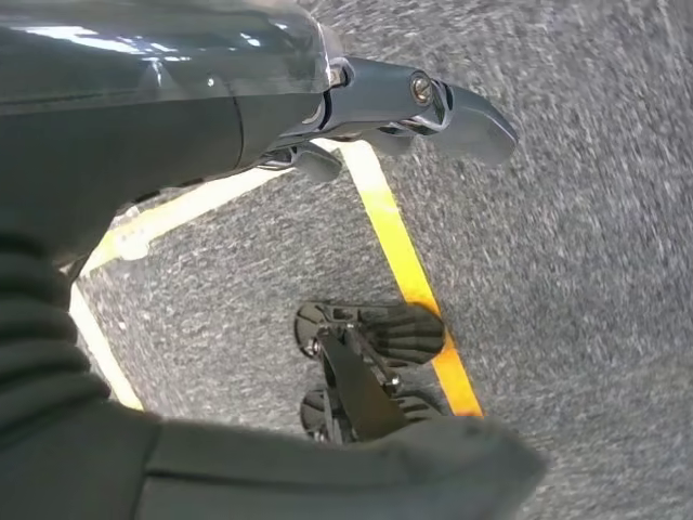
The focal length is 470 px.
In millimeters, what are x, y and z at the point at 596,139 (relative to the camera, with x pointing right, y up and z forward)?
(282, 136, 505)

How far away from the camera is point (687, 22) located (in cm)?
45.6

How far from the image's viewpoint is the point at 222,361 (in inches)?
28.16

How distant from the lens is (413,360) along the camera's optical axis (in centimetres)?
61.8

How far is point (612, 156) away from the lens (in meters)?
0.50

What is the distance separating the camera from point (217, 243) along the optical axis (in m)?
0.67

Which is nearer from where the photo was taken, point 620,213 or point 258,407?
point 620,213

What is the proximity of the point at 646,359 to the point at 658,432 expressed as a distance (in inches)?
4.09

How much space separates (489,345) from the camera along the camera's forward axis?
0.60 meters

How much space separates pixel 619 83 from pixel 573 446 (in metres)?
0.46

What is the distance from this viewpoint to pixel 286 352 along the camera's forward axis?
683 millimetres

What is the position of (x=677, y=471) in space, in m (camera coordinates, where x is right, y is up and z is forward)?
(0.429, -0.276, 0.565)

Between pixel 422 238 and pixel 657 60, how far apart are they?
0.32 meters

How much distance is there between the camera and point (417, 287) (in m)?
0.61

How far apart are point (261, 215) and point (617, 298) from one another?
0.46 metres

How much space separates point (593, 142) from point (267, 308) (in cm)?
46.8

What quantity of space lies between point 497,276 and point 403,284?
12.0 centimetres

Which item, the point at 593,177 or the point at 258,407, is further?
the point at 258,407

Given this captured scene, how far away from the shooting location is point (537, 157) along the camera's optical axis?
0.53m

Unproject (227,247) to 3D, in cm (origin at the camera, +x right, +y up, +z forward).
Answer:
(-16.2, 1.7, 66.6)
